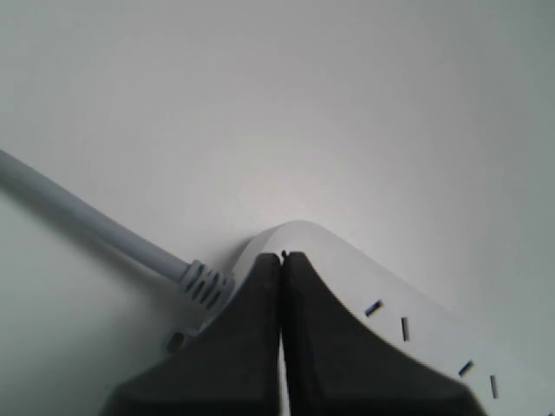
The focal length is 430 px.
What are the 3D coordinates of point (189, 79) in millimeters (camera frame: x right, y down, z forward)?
(-35, -44, 173)

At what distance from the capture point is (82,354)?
0.134 m

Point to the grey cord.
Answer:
[87,222]

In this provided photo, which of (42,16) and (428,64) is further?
(428,64)

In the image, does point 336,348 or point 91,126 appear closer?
point 336,348

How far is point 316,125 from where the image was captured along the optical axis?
193mm

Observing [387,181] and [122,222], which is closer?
[122,222]

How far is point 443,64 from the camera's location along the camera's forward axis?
0.240 metres

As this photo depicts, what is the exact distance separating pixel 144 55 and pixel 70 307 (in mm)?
96

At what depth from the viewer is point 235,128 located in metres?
0.176

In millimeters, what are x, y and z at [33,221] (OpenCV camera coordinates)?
(-78, 10, 138)

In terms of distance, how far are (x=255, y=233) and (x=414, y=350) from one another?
6.9 centimetres

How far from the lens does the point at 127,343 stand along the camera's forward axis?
139 mm

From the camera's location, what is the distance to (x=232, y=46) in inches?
7.34

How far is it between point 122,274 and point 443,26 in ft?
0.720

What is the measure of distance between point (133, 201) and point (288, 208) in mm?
61

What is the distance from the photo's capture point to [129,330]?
0.461 feet

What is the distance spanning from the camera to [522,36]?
27.9 centimetres
